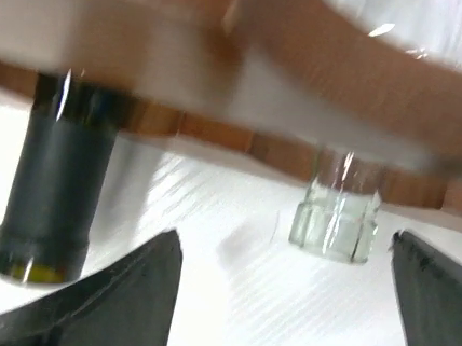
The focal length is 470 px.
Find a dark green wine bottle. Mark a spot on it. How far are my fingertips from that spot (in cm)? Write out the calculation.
Where the fingertips would meet: pixel (284, 242), depth ≈ 15.0 cm
Dark green wine bottle: pixel (80, 112), depth ≈ 15.1 cm
Forward = object depth - fingertip depth = 15.1 - 15.0 = 0.1 cm
Right of the fingertips ≈ -6.6 cm
Down from the fingertips ≈ -4.2 cm
Straight-line distance = √(forward² + right² + down²) = √(0.1² + (-6.6)² + (-4.2)²) = 7.8 cm
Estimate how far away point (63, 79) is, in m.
0.149
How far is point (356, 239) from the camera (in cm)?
16.9
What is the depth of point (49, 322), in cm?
7.8
